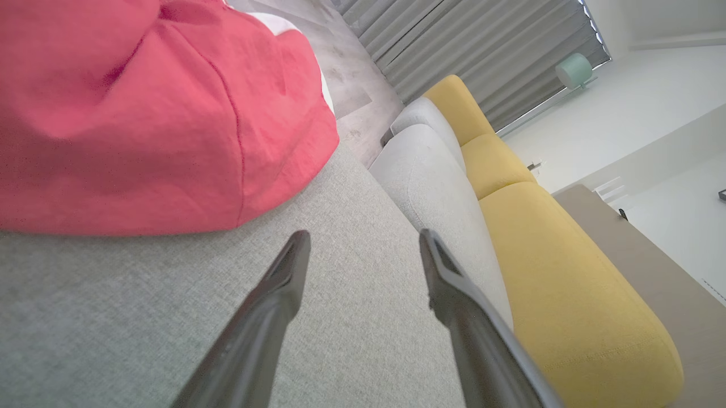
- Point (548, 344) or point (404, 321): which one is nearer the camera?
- Going with point (404, 321).
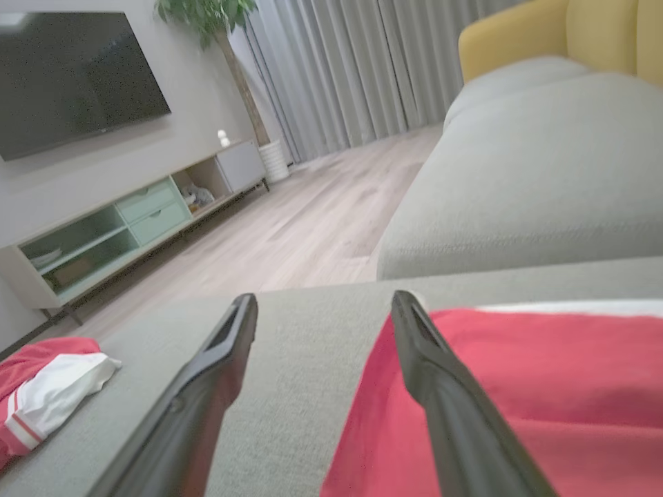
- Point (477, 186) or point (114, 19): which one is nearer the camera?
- Going with point (477, 186).
